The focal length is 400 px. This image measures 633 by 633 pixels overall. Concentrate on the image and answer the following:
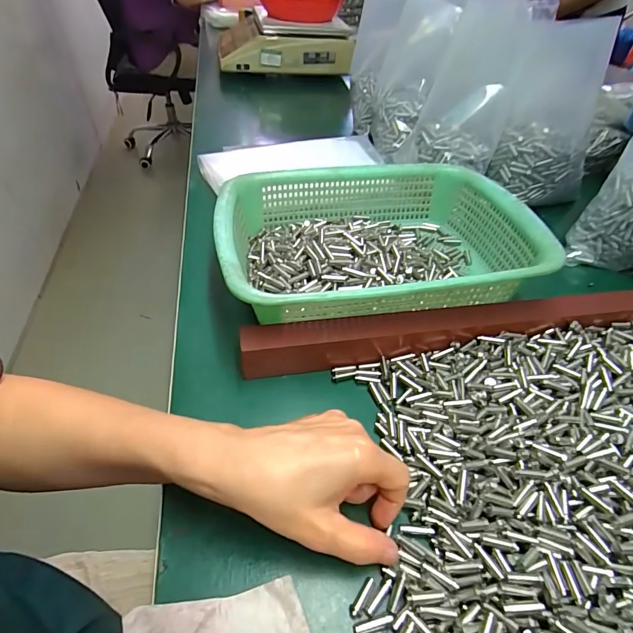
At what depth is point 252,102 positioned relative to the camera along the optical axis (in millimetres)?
1006

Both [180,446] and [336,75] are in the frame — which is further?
[336,75]

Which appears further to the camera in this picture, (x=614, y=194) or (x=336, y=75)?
(x=336, y=75)

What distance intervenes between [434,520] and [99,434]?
0.214 meters

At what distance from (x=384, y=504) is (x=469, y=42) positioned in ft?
1.710

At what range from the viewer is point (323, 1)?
91.7 cm

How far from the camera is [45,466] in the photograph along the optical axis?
24.6cm

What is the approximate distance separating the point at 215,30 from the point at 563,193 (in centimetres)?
140.7

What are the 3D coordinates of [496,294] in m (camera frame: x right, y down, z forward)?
(0.162, -0.020, 0.355)

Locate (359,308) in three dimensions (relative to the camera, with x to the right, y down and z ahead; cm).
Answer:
(3.6, -0.6, 33.1)

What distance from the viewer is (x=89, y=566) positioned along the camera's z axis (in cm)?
38.1

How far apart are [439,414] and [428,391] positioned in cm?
2.3

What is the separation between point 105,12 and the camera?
5.963 feet

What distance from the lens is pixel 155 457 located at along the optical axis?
22.3 cm

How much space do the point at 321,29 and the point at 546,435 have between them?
1024mm

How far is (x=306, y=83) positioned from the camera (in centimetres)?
99.6

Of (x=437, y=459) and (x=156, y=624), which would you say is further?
(x=437, y=459)

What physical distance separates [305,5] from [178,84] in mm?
1602

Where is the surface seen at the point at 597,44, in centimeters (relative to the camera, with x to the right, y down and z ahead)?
(31.9, -30.9, 44.8)

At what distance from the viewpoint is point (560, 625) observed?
0.206 m

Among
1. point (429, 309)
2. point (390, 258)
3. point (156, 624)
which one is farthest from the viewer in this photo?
point (390, 258)

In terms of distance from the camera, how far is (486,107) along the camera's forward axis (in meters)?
0.530

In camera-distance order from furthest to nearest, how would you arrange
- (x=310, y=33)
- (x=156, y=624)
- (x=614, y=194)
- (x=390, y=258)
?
(x=310, y=33) → (x=614, y=194) → (x=390, y=258) → (x=156, y=624)
